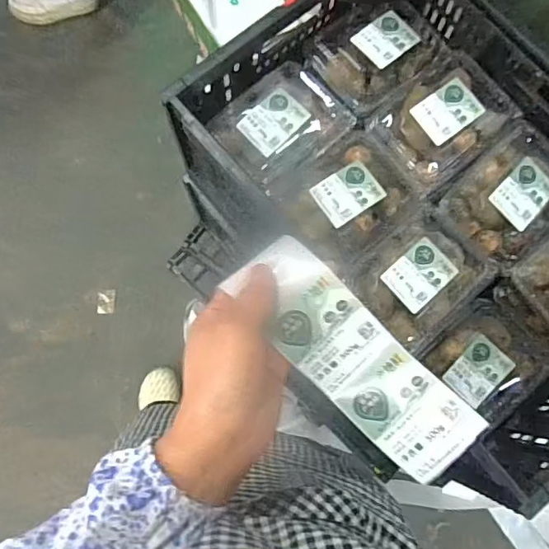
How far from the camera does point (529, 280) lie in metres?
0.670

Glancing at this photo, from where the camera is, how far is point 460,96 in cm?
70.4

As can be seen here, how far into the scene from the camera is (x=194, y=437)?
0.954ft

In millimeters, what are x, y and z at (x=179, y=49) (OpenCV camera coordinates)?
(-264, -625, 1469)

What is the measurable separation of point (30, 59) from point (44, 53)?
0.152 feet

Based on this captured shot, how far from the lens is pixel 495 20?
0.674 metres

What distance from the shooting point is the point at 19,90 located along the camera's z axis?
1527mm

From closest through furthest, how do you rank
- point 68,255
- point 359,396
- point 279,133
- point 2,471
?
point 359,396 < point 279,133 < point 2,471 < point 68,255

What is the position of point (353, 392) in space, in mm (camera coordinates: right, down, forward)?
(55, 83, 370)

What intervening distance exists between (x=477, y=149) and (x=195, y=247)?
0.570 meters

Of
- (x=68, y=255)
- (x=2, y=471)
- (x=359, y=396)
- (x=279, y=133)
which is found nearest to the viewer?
(x=359, y=396)

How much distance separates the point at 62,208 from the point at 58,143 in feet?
0.649

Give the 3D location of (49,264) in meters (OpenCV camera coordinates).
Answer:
(-0.603, -0.028, 1.423)

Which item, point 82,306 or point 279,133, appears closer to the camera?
point 279,133

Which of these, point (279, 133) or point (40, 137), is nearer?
point (279, 133)

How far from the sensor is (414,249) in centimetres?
65.0

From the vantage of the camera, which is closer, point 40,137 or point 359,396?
point 359,396

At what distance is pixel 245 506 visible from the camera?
1.277 ft

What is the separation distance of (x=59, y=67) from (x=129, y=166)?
14.98 inches

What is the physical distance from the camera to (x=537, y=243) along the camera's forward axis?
0.679 meters

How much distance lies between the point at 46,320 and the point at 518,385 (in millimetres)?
1080

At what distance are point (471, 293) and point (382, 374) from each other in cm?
34.6

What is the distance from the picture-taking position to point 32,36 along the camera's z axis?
1522 millimetres
